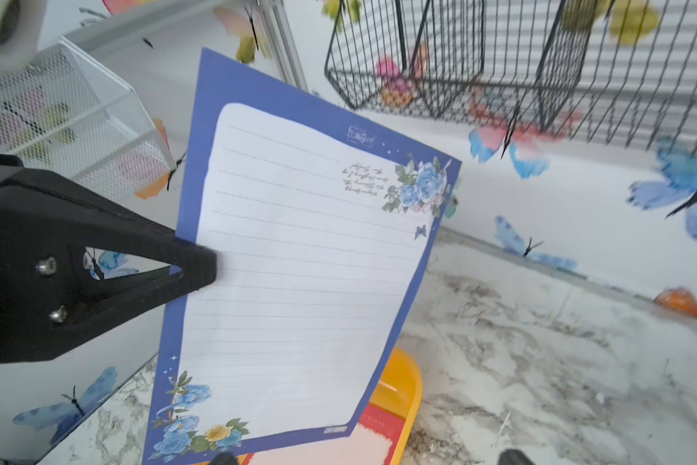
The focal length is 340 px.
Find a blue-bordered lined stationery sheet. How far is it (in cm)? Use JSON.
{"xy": [302, 272], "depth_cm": 17.5}
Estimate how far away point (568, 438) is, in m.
0.380
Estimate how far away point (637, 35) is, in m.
0.303
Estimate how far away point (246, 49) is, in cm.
57.2
